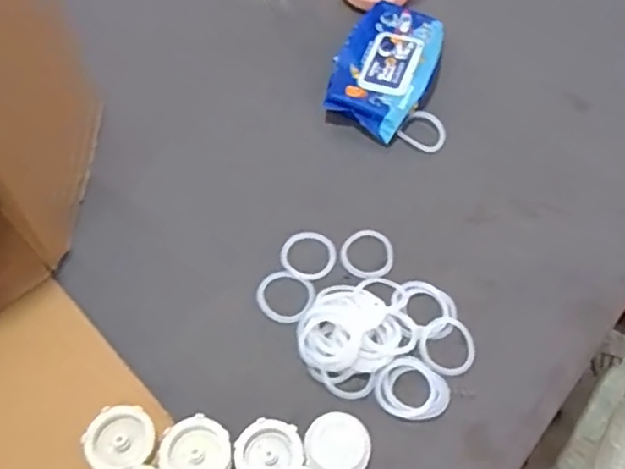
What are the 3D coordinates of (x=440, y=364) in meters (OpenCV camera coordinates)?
(0.125, 0.127, 0.645)

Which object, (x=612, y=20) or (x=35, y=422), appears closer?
(x=35, y=422)

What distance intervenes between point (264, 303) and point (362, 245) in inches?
4.96

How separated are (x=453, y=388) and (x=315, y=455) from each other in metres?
0.151

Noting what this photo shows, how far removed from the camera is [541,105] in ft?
2.761

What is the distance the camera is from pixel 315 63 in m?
0.881

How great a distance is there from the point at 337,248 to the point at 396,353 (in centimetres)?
13.6

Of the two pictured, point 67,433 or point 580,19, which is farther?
point 580,19

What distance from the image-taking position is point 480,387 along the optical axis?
0.638m

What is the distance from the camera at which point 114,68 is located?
2.651ft

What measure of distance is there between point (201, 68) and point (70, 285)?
0.330 meters

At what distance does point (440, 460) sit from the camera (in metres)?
0.599

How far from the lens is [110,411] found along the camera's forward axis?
23.46 inches

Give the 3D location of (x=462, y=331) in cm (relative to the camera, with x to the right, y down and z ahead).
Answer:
(15.2, 9.9, 66.8)

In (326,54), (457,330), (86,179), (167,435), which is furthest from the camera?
(326,54)

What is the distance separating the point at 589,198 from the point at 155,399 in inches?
20.62

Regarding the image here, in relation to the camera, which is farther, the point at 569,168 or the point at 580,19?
the point at 580,19

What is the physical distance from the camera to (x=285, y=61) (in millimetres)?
880

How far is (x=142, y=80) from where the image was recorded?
2.672 ft

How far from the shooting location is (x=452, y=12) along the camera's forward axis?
0.930m

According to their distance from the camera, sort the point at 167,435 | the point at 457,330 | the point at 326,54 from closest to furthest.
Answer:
the point at 167,435, the point at 457,330, the point at 326,54

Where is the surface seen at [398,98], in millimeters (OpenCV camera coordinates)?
(104, -164, 796)

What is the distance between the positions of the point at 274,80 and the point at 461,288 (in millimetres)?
370
